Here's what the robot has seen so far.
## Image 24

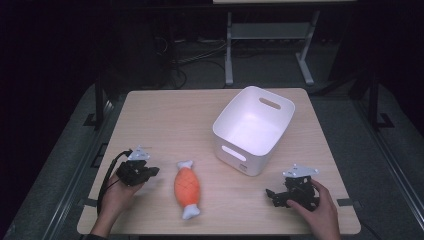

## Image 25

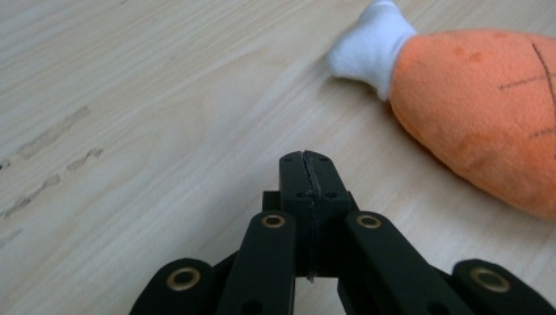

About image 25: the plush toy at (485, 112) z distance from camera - 112 mm
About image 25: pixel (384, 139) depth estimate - 152 mm
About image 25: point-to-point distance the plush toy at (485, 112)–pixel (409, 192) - 49 mm
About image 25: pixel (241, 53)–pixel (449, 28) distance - 132 mm
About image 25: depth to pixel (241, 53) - 171 mm
